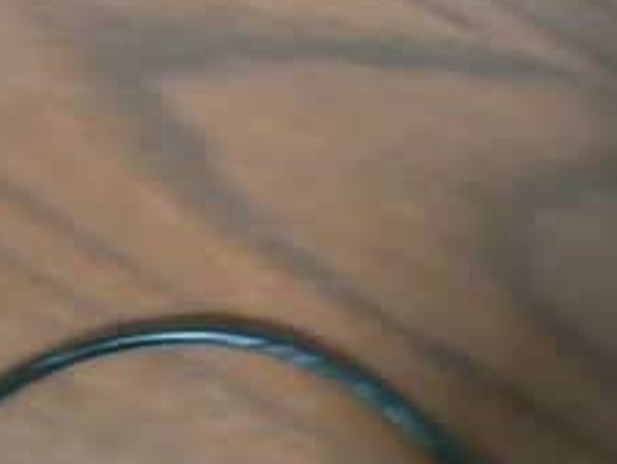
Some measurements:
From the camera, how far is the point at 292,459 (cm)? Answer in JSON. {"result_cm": 18}
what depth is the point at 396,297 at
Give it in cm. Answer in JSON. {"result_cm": 19}
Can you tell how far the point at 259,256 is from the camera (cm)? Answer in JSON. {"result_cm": 19}
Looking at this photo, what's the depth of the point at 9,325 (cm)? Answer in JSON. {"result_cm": 19}
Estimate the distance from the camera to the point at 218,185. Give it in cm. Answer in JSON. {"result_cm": 20}
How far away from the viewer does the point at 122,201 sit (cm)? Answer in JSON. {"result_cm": 20}
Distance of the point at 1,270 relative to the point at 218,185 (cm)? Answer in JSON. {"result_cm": 5}
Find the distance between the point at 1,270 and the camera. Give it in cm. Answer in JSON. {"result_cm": 19}
